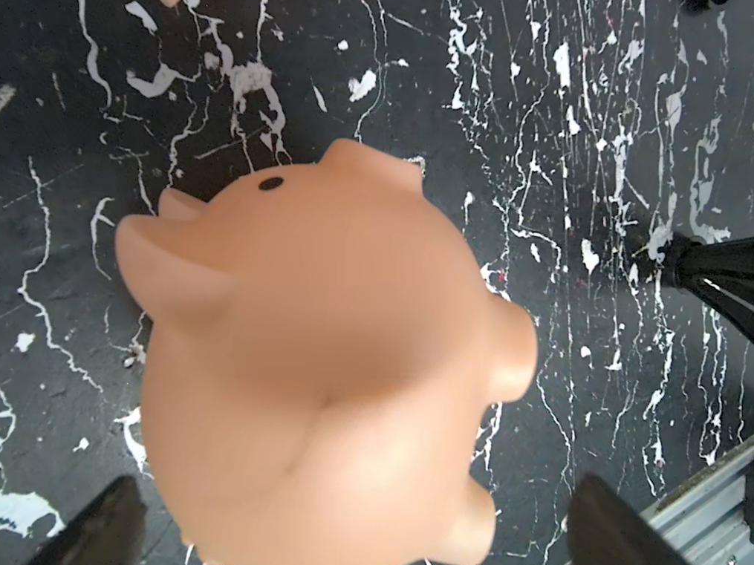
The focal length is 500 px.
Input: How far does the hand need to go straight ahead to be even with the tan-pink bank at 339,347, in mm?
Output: about 26 millimetres
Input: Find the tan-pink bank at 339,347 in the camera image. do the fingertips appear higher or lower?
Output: lower
